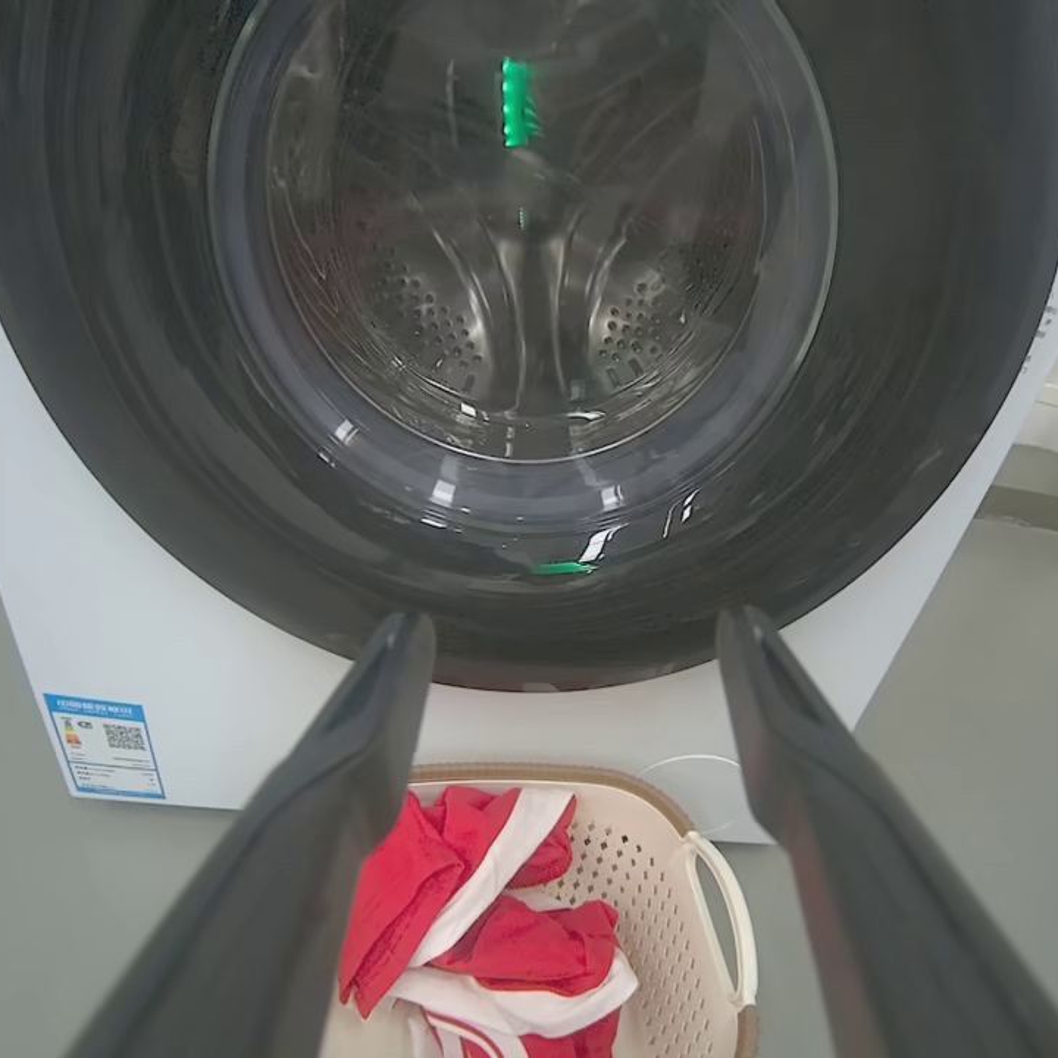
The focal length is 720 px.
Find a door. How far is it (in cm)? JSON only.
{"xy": [927, 366], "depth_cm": 35.2}
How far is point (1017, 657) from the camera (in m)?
0.932
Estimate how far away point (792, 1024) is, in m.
0.513
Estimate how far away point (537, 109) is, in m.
0.336
